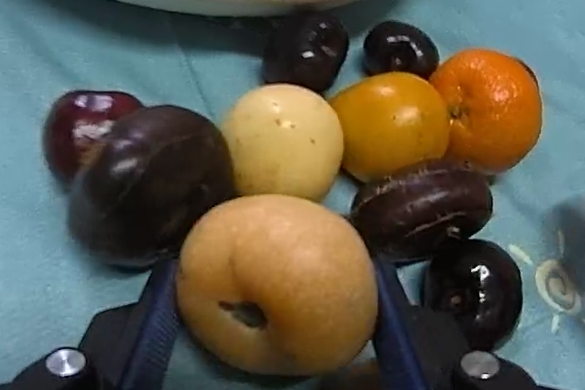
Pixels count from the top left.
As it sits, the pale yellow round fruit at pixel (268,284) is 4.4 centimetres tall.
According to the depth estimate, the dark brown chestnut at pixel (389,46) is 19.2 centimetres from the camera.
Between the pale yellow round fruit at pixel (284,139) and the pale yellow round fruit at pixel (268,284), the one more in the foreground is the pale yellow round fruit at pixel (268,284).
